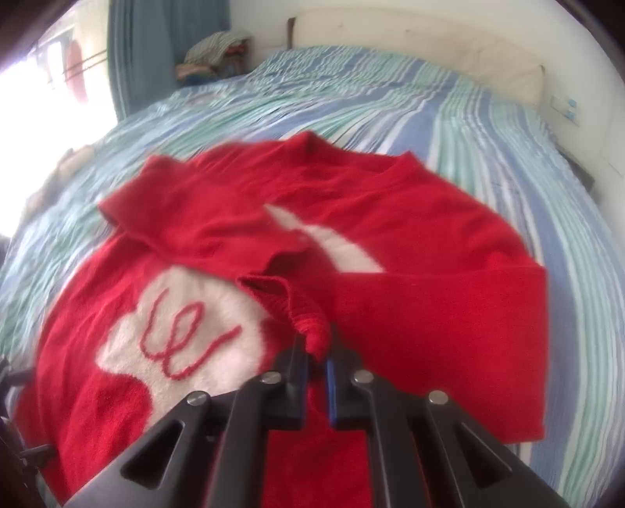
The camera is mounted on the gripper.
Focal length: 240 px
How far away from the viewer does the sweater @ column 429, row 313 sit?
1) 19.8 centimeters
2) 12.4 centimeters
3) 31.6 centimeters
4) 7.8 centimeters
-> 2) 12.4 centimeters
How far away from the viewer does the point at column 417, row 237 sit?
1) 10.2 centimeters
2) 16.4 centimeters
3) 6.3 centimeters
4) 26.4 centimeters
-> 2) 16.4 centimeters
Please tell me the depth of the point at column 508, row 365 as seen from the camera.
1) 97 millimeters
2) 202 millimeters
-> 1) 97 millimeters
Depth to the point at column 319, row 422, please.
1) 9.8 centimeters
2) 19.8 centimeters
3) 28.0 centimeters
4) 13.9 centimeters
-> 1) 9.8 centimeters
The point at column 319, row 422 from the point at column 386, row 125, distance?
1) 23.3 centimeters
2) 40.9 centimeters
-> 2) 40.9 centimeters
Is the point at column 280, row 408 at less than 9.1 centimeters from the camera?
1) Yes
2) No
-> 1) Yes
